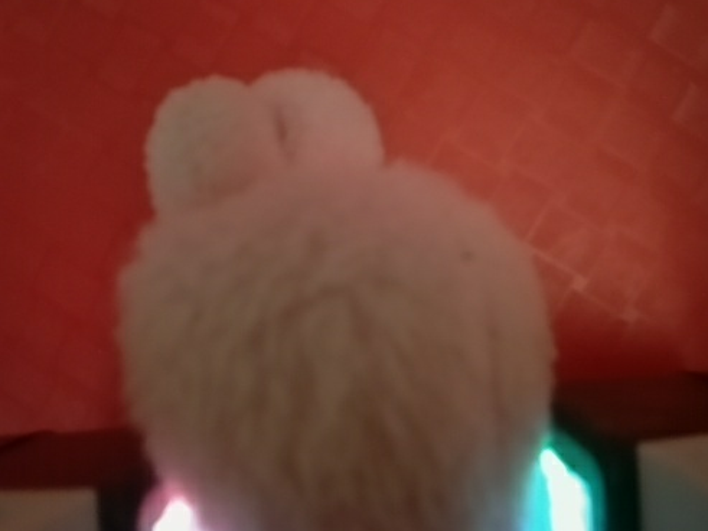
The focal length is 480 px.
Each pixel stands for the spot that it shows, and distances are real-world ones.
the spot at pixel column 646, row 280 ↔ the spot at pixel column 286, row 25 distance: 6 cm.
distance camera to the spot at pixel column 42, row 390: 7 cm.
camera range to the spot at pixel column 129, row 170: 7 cm.
